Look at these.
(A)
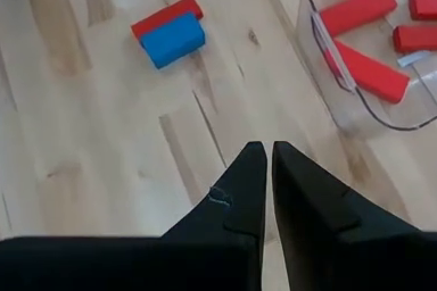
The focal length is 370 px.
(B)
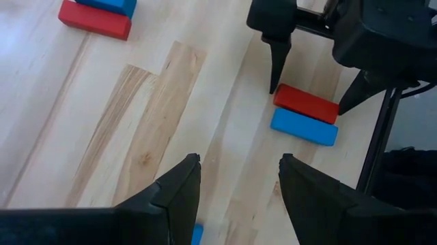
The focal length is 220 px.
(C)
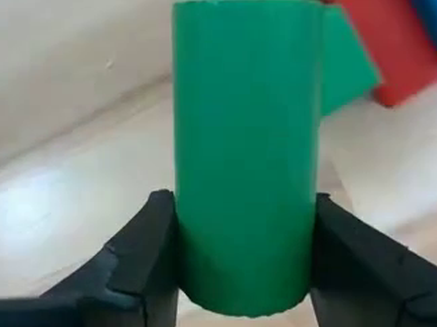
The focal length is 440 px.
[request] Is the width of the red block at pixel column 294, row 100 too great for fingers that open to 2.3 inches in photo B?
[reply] no
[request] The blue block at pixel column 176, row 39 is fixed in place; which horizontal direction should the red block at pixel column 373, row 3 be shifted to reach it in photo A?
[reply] left
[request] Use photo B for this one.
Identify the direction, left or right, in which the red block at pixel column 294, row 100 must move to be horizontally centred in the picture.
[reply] left
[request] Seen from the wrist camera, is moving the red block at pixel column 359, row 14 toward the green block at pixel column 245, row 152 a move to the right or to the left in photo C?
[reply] left
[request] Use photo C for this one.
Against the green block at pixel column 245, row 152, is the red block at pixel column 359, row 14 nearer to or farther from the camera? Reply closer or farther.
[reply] farther
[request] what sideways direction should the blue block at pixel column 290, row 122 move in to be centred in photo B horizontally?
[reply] left
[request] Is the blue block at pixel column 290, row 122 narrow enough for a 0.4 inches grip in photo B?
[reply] no
